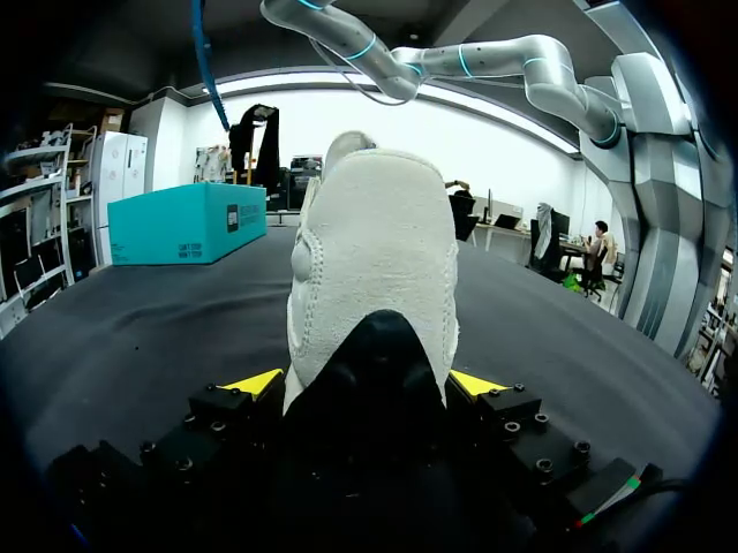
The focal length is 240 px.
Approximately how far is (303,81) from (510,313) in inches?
134.02

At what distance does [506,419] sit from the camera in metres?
0.056

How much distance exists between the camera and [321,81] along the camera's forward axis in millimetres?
2276

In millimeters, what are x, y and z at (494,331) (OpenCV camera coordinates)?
(122, 47, 208)

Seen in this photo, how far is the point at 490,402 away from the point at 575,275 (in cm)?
378.3

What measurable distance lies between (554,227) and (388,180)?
2909mm

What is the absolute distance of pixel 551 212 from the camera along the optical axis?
6.622 ft

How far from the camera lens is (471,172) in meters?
3.073

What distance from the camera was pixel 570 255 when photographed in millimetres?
2371

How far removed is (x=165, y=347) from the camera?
0.450ft

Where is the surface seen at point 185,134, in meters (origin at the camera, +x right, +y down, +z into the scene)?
(-2.779, -2.266, 2.406)

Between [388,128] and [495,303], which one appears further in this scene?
[388,128]

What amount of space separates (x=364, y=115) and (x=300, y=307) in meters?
3.456

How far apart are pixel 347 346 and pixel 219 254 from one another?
41.4cm

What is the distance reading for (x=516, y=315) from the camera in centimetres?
24.3

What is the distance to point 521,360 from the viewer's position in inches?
6.34

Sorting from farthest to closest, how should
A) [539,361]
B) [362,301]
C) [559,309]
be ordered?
[559,309] > [539,361] > [362,301]

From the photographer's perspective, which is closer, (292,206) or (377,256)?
(377,256)

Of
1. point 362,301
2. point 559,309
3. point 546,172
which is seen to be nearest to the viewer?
point 362,301

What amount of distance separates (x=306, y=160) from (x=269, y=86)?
1.402 metres

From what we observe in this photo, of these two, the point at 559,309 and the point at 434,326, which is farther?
the point at 559,309

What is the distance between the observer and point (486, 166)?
305.4 cm

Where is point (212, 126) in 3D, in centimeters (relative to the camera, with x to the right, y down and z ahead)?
(-224.9, -228.0, 247.0)
